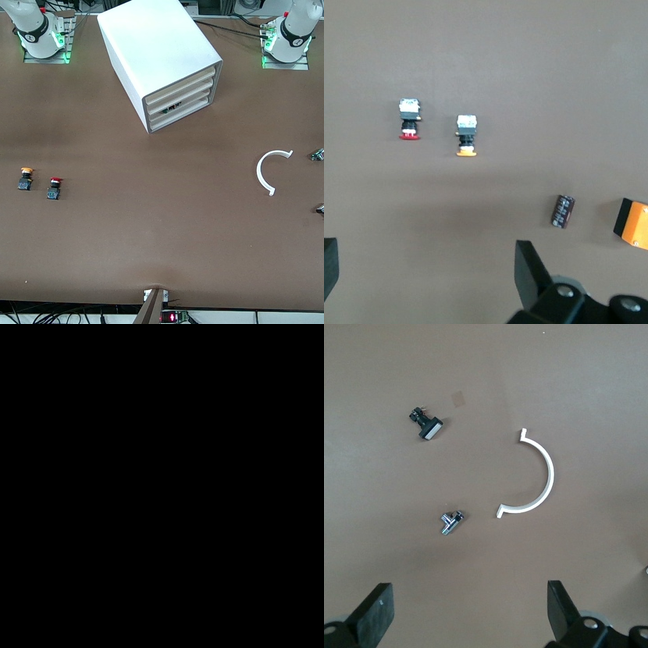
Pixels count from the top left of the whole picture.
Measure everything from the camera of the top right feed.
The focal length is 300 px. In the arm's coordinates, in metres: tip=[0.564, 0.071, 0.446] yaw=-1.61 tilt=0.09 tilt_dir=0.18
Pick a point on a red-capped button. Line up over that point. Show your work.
Red-capped button: at (408, 120)
Going straight down, the gripper lands at: (446, 160)
Offset right in the picture ≈ -0.071 m
Offset up in the picture ≈ 0.082 m
Picture right, in the arm's axes = (cos(yaw), sin(yaw)) = (cos(-1.61), sin(-1.61)) = (-0.039, -0.999)
Picture up, in the arm's axes = (-sin(yaw), cos(yaw)) = (0.999, -0.039)
Move = offset right × picture right + offset up × picture up = -0.071 × (-0.039, -0.999) + 0.082 × (0.999, -0.039) = (0.085, 0.068) m
Goal = tip + move = (0.564, 0.071) + (0.085, 0.068) = (0.649, 0.139) m
Distance to move = √(0.085² + 0.068²) = 0.109 m
Lined up before the move (within 0.02 m)? 0.109 ≥ 0.02, so no
